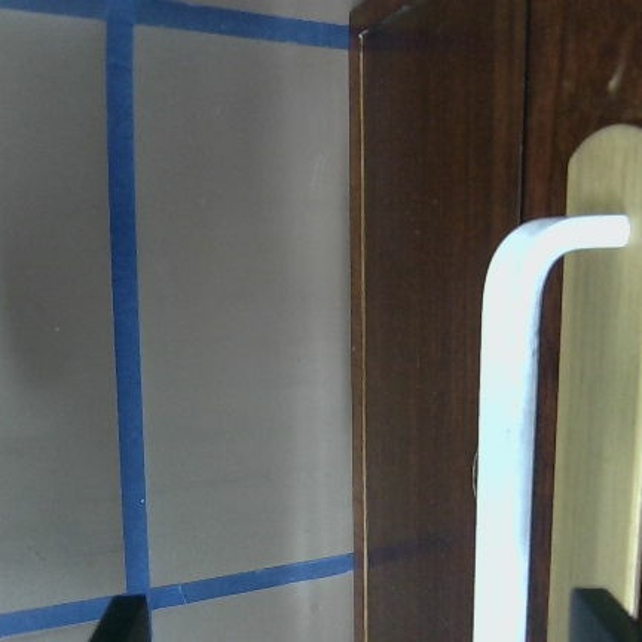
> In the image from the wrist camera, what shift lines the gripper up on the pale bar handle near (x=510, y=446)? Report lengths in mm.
right 37, up 37
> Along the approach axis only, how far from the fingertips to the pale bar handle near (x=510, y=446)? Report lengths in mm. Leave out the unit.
6
